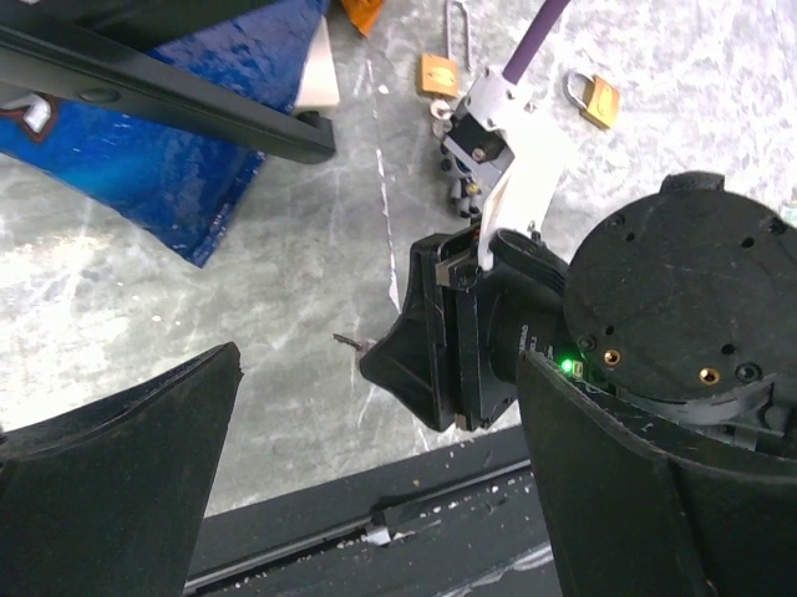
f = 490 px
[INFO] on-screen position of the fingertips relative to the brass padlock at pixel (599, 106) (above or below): Below
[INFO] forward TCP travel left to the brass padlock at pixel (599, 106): 0.315 m
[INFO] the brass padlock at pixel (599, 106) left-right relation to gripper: Right
